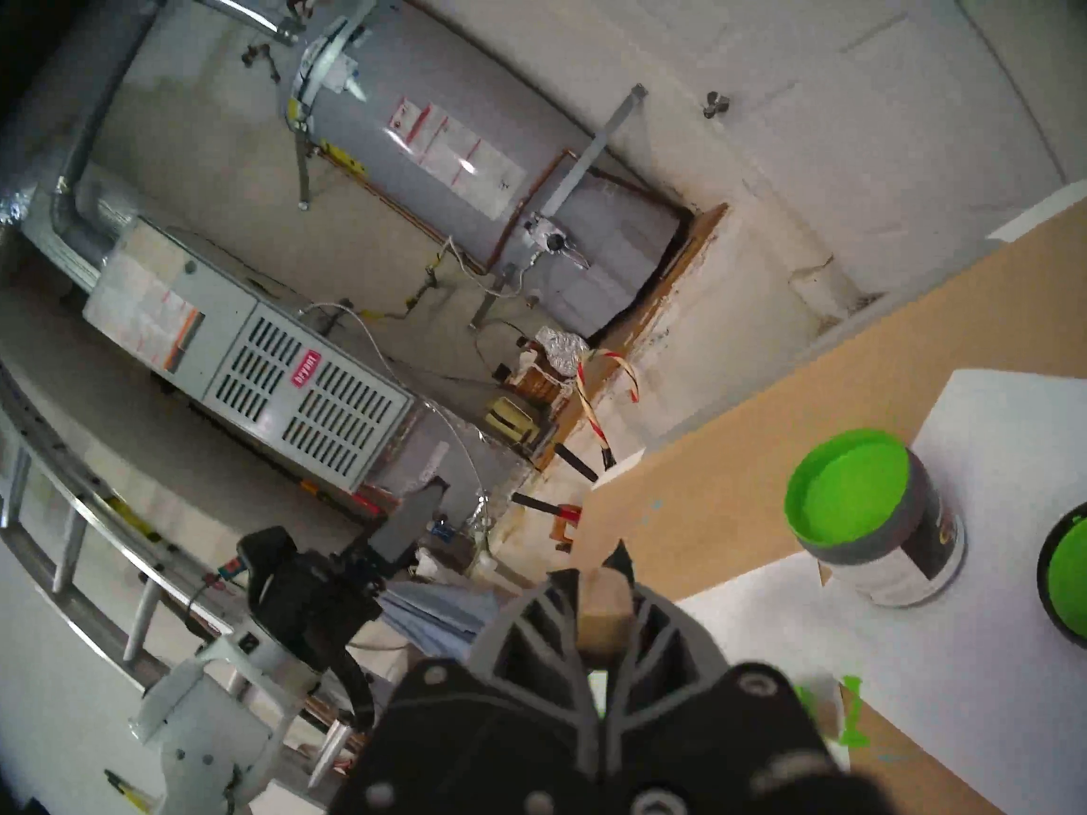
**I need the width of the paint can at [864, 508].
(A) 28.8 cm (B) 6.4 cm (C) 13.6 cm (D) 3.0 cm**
B

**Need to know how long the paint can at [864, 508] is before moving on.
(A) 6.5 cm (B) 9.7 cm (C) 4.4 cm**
B

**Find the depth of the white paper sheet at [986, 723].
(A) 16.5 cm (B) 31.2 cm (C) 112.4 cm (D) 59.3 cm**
A

